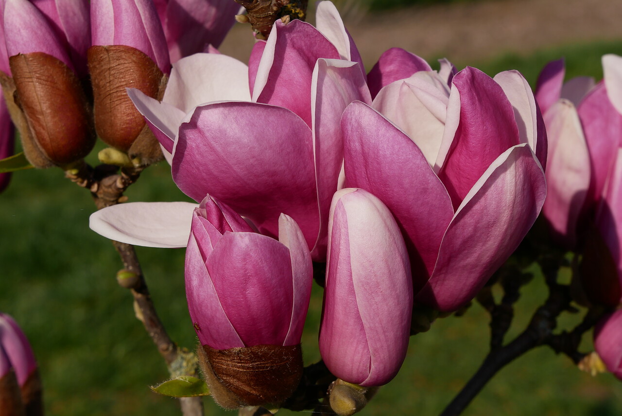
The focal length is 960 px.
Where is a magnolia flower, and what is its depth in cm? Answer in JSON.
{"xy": [451, 172], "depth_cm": 29.7}
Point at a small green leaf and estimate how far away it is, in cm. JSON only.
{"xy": [182, 387], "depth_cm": 31.9}
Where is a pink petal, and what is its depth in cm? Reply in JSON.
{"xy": [328, 130], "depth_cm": 29.0}
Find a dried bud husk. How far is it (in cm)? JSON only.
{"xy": [117, 102], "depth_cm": 34.8}
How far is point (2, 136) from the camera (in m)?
0.41
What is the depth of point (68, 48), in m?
0.36
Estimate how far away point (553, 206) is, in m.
0.40
